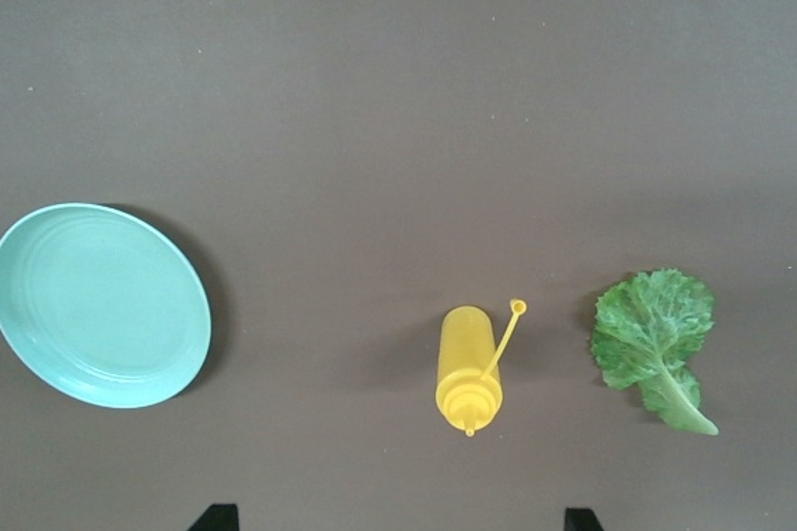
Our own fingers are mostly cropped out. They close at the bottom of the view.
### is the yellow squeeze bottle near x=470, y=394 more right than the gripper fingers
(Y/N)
Y

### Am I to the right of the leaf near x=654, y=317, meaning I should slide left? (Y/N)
N

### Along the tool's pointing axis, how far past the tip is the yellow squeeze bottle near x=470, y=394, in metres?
The approach depth from the fingertips to the yellow squeeze bottle near x=470, y=394 is about 0.217 m.

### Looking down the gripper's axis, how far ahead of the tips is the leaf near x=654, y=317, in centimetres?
The approach-axis offset between the TCP and the leaf near x=654, y=317 is 33.4 cm.

